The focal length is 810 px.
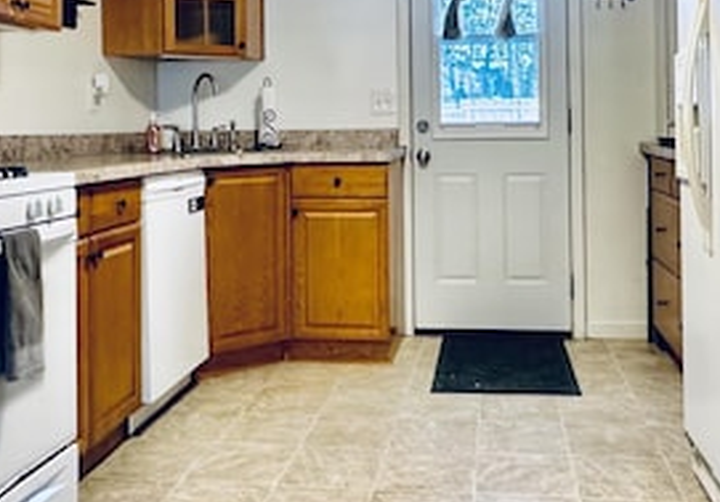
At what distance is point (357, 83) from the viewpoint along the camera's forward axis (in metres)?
4.17

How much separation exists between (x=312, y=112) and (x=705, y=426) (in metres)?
2.69

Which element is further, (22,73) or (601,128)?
(601,128)

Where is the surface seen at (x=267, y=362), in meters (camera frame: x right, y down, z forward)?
(-0.40, 0.50, 3.76)

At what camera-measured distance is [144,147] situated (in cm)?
411

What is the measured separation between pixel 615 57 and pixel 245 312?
7.11 ft

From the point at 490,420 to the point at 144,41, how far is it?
7.30 ft

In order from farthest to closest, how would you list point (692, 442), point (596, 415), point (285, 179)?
point (285, 179)
point (596, 415)
point (692, 442)

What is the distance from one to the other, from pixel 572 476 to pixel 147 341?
4.78 ft

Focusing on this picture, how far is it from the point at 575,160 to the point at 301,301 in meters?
1.54

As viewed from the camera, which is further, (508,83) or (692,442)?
(508,83)

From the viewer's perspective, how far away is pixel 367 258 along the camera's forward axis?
3.64 m

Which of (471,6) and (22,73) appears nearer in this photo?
(22,73)

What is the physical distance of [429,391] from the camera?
325 centimetres

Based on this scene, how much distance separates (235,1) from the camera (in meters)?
3.89

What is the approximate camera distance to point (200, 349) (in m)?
3.28

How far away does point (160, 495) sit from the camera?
2.37 metres

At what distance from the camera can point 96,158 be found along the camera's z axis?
345cm

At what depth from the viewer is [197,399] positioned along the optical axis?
3.27 m

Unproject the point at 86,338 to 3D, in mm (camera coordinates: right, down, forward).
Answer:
(-767, 244, 2413)

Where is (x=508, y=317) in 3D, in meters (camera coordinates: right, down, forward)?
(0.78, 0.34, 4.17)

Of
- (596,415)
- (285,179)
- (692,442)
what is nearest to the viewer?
(692,442)

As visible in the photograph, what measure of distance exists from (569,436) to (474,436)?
12.5 inches
